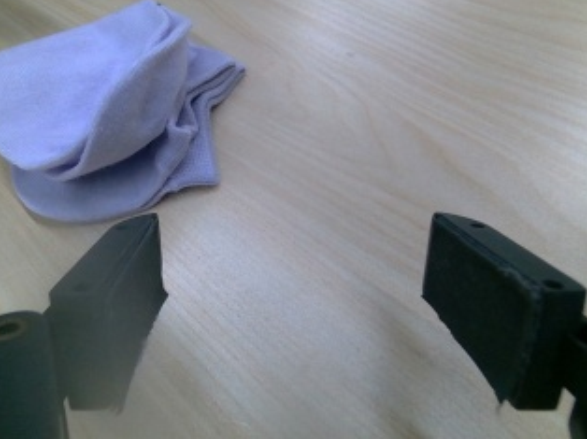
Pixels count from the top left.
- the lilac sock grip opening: 9.8 centimeters
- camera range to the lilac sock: 12.0 centimeters
